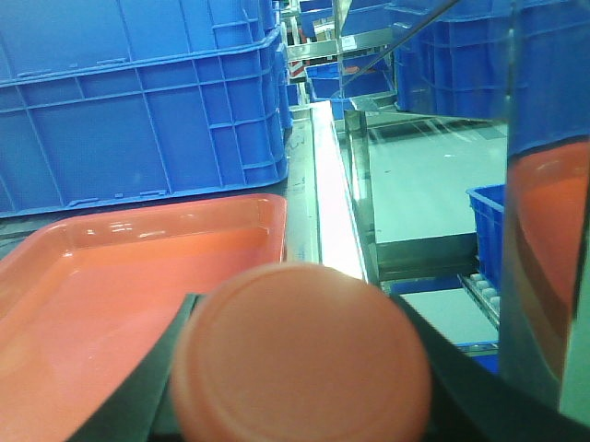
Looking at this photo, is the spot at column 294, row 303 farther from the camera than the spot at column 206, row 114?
no

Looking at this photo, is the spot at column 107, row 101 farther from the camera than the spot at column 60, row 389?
yes

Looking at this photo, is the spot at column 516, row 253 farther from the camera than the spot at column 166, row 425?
yes

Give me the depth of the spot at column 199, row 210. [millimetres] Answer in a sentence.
From the lens, the spot at column 199, row 210 is about 463 mm away.

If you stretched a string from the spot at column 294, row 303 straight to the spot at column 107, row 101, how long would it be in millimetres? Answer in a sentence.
The spot at column 294, row 303 and the spot at column 107, row 101 sit about 510 mm from each other.

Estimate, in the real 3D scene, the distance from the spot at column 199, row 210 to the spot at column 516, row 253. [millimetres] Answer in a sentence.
The spot at column 199, row 210 and the spot at column 516, row 253 are 340 mm apart.

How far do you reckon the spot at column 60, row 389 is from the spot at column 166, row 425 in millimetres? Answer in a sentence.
A straight line from the spot at column 60, row 389 to the spot at column 166, row 425 would be 275 mm long.

